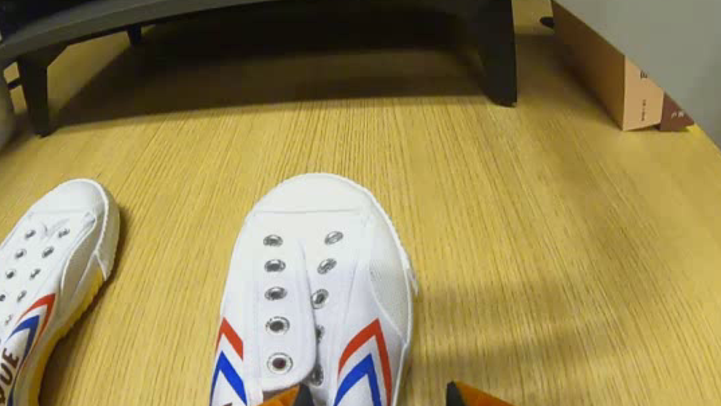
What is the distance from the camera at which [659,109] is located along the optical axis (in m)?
0.307

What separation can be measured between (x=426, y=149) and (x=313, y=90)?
0.144 metres

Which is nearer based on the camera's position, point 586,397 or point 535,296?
point 586,397

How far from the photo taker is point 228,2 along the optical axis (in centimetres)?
27.6

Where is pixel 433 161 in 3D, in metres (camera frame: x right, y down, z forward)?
(0.053, -0.034, 0.307)

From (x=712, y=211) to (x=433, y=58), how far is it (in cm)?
32.5

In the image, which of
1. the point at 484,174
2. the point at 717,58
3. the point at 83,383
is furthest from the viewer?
the point at 484,174

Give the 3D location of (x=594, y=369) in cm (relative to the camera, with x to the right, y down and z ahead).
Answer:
(11.9, 9.8, 18.1)

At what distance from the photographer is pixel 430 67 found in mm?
414

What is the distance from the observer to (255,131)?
0.351 m

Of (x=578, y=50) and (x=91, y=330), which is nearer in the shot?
(x=91, y=330)

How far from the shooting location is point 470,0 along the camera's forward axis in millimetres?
290

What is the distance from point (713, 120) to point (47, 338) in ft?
1.025

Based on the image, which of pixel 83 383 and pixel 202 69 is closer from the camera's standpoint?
pixel 83 383

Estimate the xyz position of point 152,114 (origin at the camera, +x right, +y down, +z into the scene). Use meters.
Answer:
(-0.211, -0.099, 0.387)

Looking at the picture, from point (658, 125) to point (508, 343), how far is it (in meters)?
0.286

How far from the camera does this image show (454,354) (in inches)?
7.79

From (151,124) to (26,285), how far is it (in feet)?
0.782

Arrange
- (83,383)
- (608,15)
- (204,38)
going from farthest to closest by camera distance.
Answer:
(204,38), (83,383), (608,15)

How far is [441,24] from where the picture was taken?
1.662 ft

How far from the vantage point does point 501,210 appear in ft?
0.879

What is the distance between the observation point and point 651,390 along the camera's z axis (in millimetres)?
164

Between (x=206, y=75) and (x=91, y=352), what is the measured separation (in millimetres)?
355
